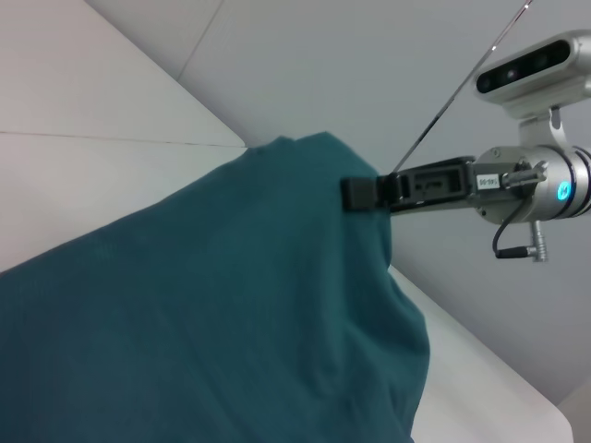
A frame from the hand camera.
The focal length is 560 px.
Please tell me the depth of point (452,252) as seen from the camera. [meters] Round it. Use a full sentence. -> The camera is separated from point (452,252) by 0.80 meters.
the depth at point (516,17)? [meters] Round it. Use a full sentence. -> The z-distance from the camera to point (516,17) is 0.73 meters.
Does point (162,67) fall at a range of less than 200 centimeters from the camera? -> Yes.
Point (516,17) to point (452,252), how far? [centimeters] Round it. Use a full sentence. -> A straight line from point (516,17) to point (452,252) would be 32 centimeters long.
